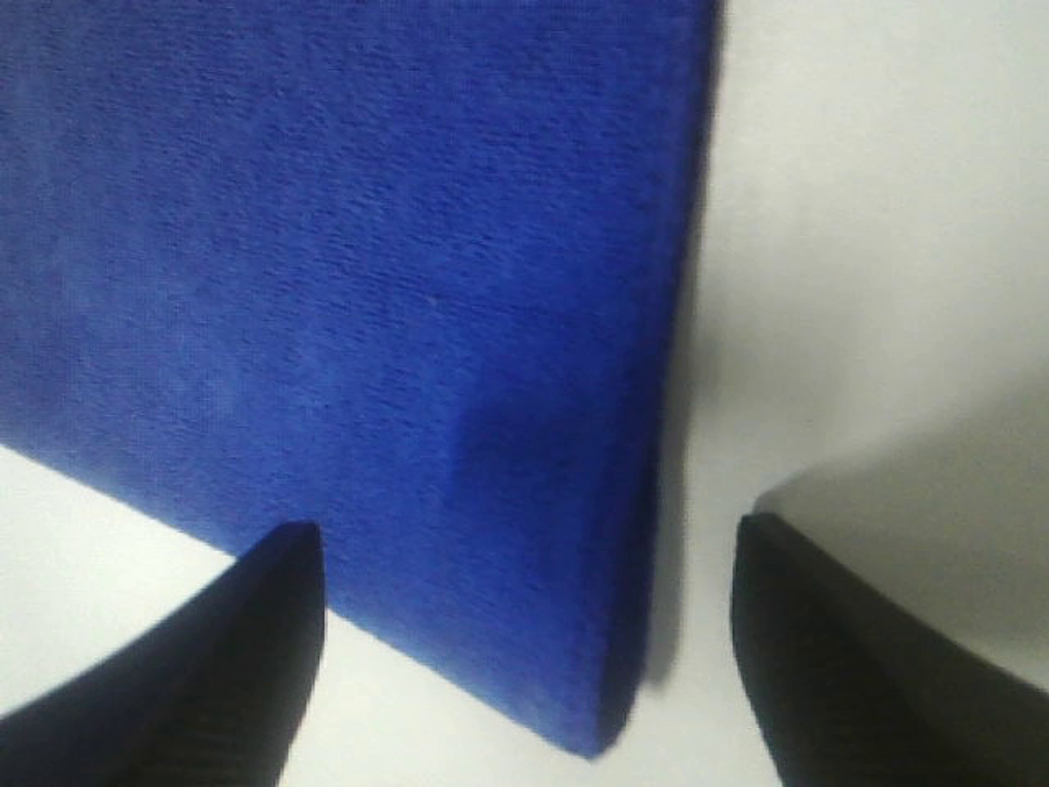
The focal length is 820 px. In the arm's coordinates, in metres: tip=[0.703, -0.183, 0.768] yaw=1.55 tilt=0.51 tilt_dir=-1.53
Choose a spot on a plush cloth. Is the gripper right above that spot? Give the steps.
Plush cloth: pixel (340, 254)
Where the gripper would land: (566, 532)
Error right in the image ~ -0.043 m
Error up in the image ~ 0.039 m
Image right, in the arm's axes = (cos(yaw), sin(yaw)) = (cos(1.55), sin(1.55)) = (0.021, 1.000)
Image up, in the arm's axes = (-sin(yaw), cos(yaw)) = (-1.000, 0.021)
Move = error right * image right + error up * image up = -0.043 * (0.021, 1.000) + 0.039 * (-1.000, 0.021) = (-0.040, -0.042) m
Goal = tip + move = (0.703, -0.183) + (-0.040, -0.042) = (0.663, -0.225) m
Distance to move = sqrt((-0.040)**2 + (-0.042)**2) = 0.058 m
Lined up (within 0.02 m)? 0.058 >= 0.02, so no
